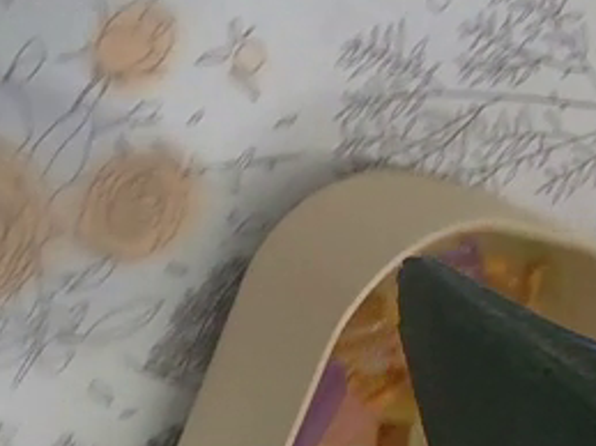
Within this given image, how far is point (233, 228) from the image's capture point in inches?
8.95

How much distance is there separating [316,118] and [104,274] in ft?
0.21

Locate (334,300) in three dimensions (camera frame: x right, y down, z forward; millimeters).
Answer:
(7, 16, 199)

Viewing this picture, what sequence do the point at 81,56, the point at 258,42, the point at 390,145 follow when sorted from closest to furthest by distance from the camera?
the point at 81,56 → the point at 258,42 → the point at 390,145

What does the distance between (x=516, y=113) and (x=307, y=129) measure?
0.227 ft

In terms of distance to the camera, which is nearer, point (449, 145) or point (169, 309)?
point (169, 309)

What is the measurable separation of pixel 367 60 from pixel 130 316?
8.6cm

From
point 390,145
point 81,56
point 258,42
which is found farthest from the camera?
point 390,145

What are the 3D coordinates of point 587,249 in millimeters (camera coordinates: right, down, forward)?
(69, 6, 232)

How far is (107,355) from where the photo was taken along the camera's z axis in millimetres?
222

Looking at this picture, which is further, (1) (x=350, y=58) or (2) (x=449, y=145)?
(2) (x=449, y=145)

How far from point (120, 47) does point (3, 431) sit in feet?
0.32

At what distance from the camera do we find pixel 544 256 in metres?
0.26

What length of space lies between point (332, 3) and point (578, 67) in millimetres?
89

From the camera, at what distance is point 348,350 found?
23.4 cm

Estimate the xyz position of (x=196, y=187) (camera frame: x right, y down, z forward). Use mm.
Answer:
(-24, -9, 216)

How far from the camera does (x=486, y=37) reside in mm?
247

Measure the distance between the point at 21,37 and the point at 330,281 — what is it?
85 millimetres

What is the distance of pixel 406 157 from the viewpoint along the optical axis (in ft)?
0.81

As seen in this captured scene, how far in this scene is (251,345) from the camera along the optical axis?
217mm

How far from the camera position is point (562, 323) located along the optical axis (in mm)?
263

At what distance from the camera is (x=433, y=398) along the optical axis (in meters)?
0.14

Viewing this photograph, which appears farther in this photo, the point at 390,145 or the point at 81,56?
the point at 390,145
